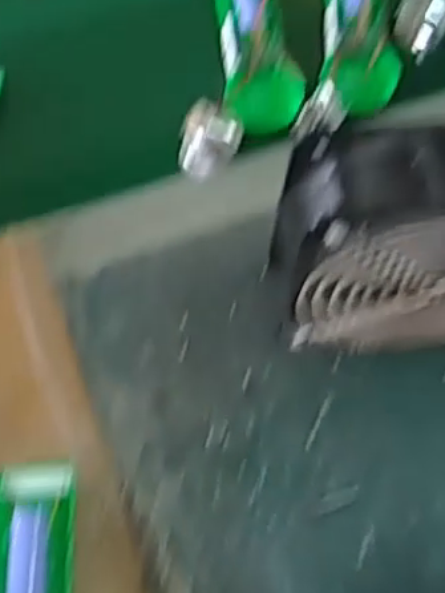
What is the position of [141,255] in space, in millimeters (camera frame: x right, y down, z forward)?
(-51, -26, 490)

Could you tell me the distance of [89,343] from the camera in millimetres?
457

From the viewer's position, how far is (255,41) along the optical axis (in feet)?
1.762

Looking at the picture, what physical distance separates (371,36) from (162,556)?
370 millimetres

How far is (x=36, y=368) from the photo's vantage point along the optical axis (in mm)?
444

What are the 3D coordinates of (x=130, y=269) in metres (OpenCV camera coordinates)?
(-0.057, -0.017, 0.485)

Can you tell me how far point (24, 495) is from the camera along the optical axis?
0.396 m

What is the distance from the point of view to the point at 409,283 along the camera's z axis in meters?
0.399

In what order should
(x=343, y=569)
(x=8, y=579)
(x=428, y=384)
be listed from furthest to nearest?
(x=428, y=384), (x=343, y=569), (x=8, y=579)

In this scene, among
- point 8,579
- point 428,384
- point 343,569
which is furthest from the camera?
point 428,384

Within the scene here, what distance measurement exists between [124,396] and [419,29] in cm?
34.3

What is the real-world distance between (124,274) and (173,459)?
11.7 cm

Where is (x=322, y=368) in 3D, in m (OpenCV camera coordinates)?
(0.057, 0.041, 0.464)

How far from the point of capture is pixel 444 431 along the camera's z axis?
45.3 cm

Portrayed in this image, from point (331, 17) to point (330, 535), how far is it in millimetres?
352

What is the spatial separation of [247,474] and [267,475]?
0.011 meters

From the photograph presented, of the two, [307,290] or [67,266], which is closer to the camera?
[307,290]

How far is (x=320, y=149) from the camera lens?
0.370m

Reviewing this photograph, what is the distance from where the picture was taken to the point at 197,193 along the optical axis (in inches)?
20.13

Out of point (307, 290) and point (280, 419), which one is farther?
point (280, 419)

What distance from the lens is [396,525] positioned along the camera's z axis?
0.429 m

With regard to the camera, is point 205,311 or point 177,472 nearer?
point 177,472

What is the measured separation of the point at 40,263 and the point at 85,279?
30 mm
